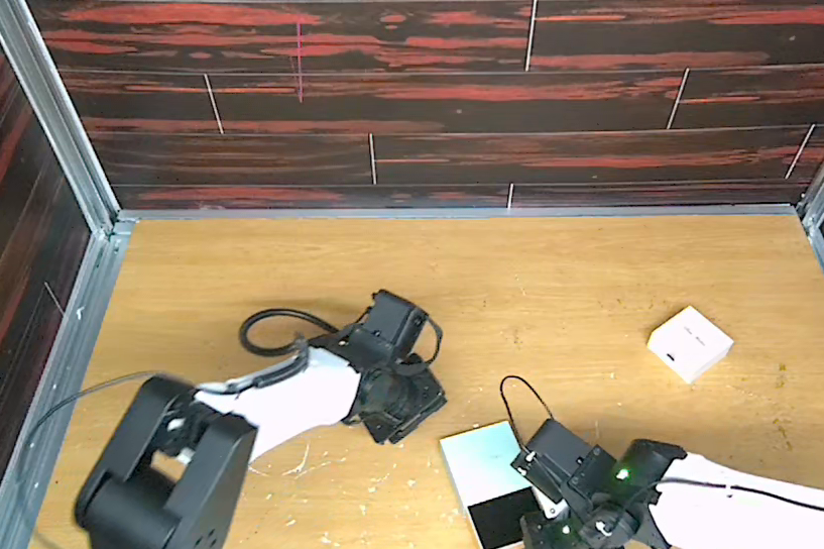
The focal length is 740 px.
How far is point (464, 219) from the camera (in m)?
1.214
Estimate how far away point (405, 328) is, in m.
0.793
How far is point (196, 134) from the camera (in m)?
1.123
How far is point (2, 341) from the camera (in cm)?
97.6
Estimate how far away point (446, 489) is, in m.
0.916
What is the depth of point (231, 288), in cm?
114.0
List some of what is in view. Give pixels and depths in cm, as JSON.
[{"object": "small white jewelry box", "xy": [689, 345], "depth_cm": 103.0}]
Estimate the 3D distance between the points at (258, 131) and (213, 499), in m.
0.733
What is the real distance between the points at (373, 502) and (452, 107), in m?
0.565
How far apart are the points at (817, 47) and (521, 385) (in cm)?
65.8
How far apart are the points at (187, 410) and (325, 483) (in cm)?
42.6
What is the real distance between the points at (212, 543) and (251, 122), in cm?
73.3
